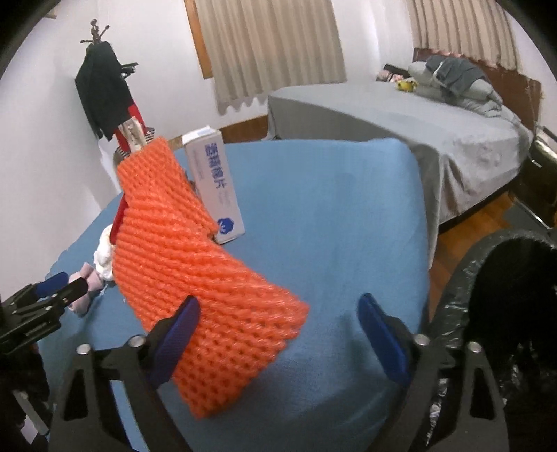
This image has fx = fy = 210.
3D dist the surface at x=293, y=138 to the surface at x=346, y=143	129.5cm
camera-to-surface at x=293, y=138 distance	150.2cm
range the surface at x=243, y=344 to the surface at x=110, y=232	18.6cm
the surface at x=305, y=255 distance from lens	18.1cm
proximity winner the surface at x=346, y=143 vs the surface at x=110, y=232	the surface at x=110, y=232
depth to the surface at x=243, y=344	11.6cm
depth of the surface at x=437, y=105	84.3cm
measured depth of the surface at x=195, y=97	182.8cm
